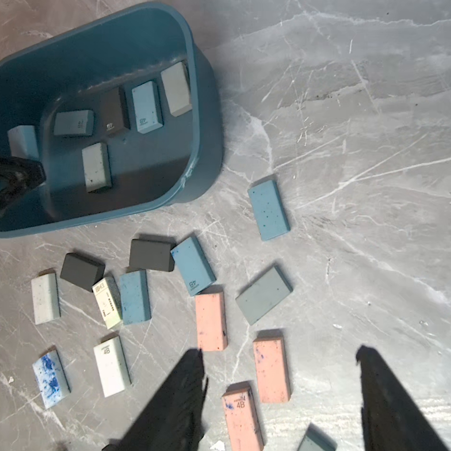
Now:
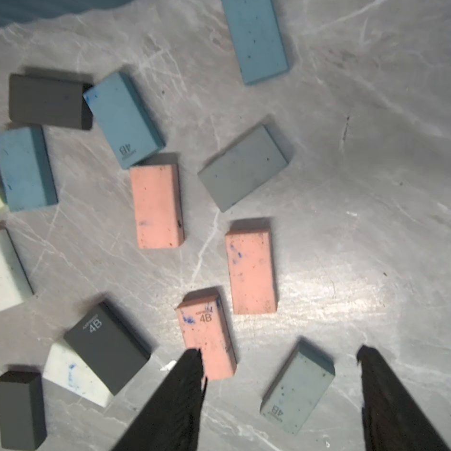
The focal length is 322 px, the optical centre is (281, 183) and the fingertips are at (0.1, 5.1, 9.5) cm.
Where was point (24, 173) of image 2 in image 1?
[134, 299]
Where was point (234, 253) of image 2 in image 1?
[258, 355]
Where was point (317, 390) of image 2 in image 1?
out of view
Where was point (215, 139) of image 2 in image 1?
[246, 274]
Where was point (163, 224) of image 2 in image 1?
[214, 333]
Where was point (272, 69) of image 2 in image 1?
[278, 232]
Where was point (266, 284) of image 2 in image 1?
[280, 379]
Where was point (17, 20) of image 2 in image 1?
[140, 212]
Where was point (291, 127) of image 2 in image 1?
[294, 266]
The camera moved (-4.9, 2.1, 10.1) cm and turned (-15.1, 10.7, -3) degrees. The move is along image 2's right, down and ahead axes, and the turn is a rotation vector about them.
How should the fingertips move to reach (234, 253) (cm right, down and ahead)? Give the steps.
Same point in image 1: (258, 355)
Lens distortion: small
Corrected for the turn = (258, 355) rotated by (15.1, -10.7, 3) degrees = (195, 258)
Shift in x = 195 - 234 = -39 px
Pixels from centre = 195 - 281 = -86 px
Depth = (focal length · move right - pixels from centre · move ahead) / shift = (322 · (-4.9) - (-86) · 10.1) / (-39) = (-1577.8 - (-868.6)) / (-39) = -709.2 / (-39) = 18.2 cm
Right of the camera ≈ -2.7 cm
Down from the camera ≈ 3.7 cm
Offset = (right, down, depth) - fingertips = (-2.7, 3.7, 18.2) - (0.1, 5.1, 9.5) = (-2.8, -1.4, 8.7) cm
Between the fingers? no
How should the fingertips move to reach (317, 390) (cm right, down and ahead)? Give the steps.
Same point in image 1: out of view, so can't triangulate
Depth by eye ≈ 18.6 cm
Right of the camera ≈ 2.1 cm
Down from the camera ≈ 11.2 cm
Offset = (right, down, depth) - fingertips = (2.1, 11.2, 18.6) - (0.1, 5.1, 9.5) = (2.0, 6.1, 9.1) cm
Between the fingers? no
